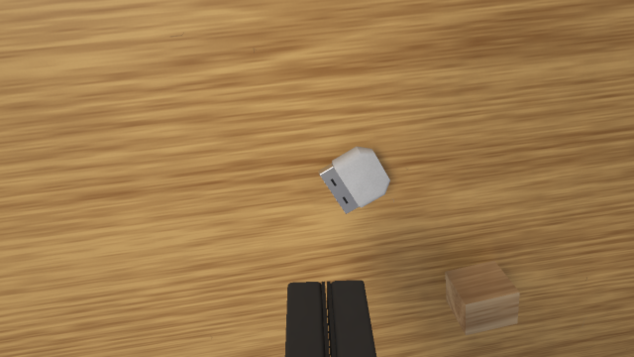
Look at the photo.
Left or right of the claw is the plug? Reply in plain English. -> Right for the plug.
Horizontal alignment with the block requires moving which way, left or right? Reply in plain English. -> Going by the photo, right.
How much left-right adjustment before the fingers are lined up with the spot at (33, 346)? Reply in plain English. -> 168 millimeters to the left.
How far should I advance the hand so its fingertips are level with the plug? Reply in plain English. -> 80 millimeters or so.
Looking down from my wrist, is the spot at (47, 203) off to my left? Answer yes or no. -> yes
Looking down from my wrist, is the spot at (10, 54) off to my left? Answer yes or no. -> yes
